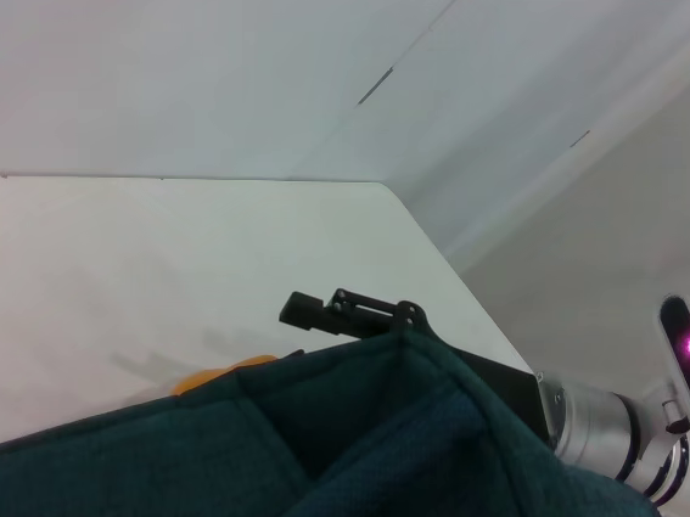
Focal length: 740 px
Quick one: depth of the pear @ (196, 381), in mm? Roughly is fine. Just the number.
448
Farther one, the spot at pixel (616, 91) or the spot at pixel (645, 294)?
spot at pixel (645, 294)
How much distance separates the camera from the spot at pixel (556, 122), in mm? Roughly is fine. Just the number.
1111
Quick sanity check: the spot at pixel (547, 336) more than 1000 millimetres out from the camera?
yes
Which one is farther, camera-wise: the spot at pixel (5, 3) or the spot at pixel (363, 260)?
spot at pixel (363, 260)
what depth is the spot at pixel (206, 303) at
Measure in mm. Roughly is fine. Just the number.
515
